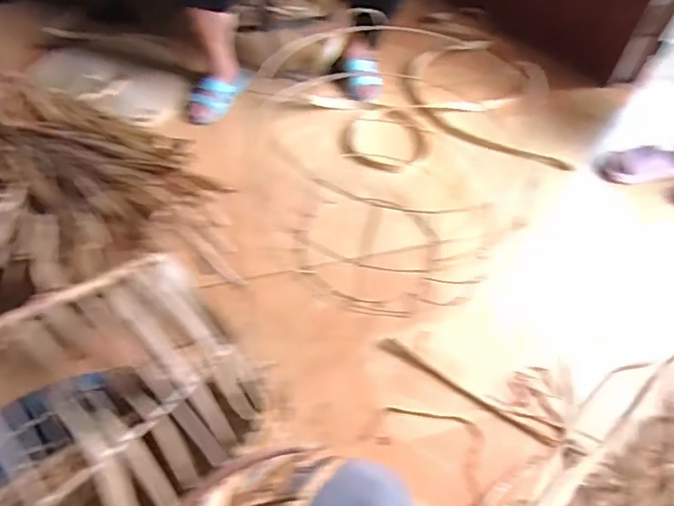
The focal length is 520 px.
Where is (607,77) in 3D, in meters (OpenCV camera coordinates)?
(0.835, -0.542, 1.604)

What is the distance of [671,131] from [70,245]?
1.592 metres

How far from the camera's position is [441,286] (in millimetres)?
1058

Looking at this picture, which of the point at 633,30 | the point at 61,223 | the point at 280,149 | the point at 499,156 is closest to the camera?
the point at 61,223

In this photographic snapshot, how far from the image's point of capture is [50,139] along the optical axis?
1004 millimetres

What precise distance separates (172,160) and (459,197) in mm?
614

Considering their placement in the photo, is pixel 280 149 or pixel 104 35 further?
pixel 104 35

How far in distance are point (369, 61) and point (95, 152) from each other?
818 mm

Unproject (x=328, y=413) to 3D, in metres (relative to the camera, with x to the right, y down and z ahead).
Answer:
(-0.015, 0.290, 0.938)

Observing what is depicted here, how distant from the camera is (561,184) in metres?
1.429

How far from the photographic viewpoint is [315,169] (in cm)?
127.4

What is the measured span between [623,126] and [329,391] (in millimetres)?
1403

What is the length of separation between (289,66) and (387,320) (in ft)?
2.395

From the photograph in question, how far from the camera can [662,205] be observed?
4.498 ft

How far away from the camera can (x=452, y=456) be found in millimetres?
907

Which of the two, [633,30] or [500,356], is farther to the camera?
[633,30]

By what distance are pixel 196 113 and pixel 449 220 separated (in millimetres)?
718

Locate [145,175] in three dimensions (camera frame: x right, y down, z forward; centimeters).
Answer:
(-33.3, -13.4, 90.3)

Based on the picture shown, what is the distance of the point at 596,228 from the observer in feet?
4.671

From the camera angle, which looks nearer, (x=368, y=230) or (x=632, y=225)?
(x=368, y=230)

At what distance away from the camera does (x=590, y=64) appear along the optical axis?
160.2 centimetres

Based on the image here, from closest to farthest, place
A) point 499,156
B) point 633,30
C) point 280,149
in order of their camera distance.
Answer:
point 499,156, point 280,149, point 633,30

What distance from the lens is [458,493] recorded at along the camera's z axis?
0.879 metres
